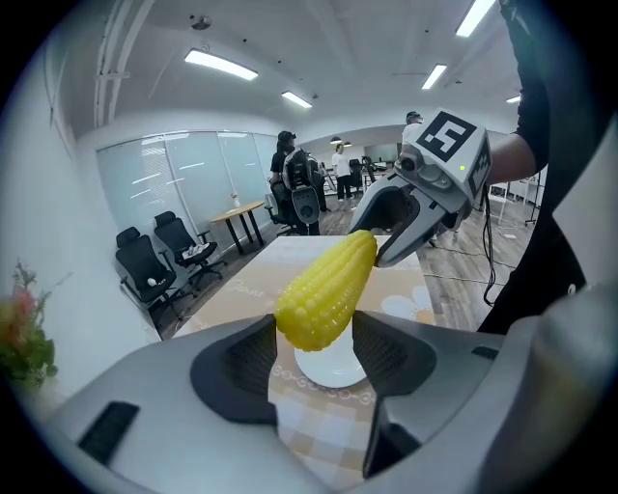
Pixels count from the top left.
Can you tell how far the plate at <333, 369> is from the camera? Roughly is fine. The distance between the lens and the plate at <333, 369> is 0.2 m.
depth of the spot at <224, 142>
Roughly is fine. Relative to the camera, the spot at <224, 142> sits at a depth of 2.2 m.
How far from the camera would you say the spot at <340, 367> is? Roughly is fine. From the lens, the spot at <340, 367> is about 0.2 m away.
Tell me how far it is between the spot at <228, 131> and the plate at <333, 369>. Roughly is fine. Going straight from the spot at <228, 131> to the plate at <333, 369> covers 3.5 m.
